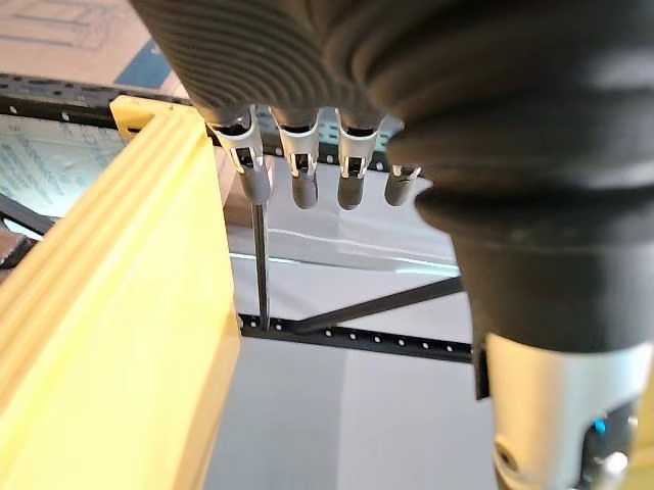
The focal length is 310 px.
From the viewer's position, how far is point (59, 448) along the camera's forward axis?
0.158m

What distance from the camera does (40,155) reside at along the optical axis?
557 mm

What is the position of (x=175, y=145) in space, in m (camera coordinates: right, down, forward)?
(-0.137, -0.094, 0.263)

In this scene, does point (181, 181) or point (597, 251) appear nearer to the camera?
point (597, 251)

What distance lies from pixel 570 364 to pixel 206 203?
1.089ft

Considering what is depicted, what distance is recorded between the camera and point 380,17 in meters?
0.046

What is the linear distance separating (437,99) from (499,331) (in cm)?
4.0

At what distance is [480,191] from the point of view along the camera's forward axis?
0.165 feet

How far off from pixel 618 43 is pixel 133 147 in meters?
0.301

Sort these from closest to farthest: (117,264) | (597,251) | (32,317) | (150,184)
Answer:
(597,251)
(32,317)
(117,264)
(150,184)

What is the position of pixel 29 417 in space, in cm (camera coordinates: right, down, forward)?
(-13.8, 7.2, 13.7)

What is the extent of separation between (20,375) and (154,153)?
0.584ft

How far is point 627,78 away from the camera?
36 mm

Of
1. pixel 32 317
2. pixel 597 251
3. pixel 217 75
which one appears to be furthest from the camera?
pixel 32 317

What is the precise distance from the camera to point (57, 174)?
0.587 m

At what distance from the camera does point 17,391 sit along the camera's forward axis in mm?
132

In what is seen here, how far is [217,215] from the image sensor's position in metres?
0.359

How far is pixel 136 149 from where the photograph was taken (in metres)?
0.251

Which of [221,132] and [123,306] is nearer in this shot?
[221,132]

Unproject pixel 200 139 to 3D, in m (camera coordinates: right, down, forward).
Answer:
(-0.129, -0.112, 0.296)

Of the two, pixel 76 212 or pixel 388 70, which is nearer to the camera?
pixel 388 70

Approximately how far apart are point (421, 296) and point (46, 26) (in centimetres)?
76.1

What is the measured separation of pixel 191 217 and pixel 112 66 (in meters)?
0.349
